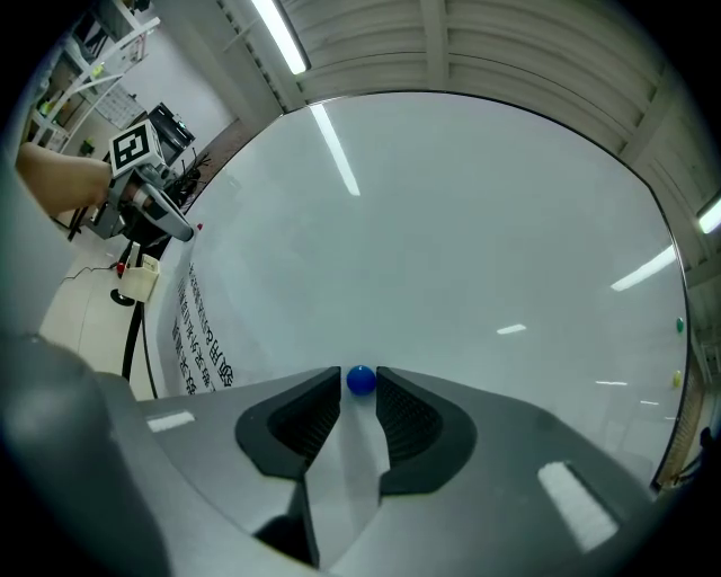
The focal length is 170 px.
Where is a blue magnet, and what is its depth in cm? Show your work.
Location: (362, 381)
Edges: (361, 365), (361, 396)
Size in pixels = 396 − 365 = 31 px
Physical size ≈ 1.7 cm
Depth = focal length × physical size / size in pixels = 170 × 1.7 / 31 = 9.3 cm
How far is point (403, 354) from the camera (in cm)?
10.1
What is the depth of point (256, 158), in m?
0.306
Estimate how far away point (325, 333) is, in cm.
11.9
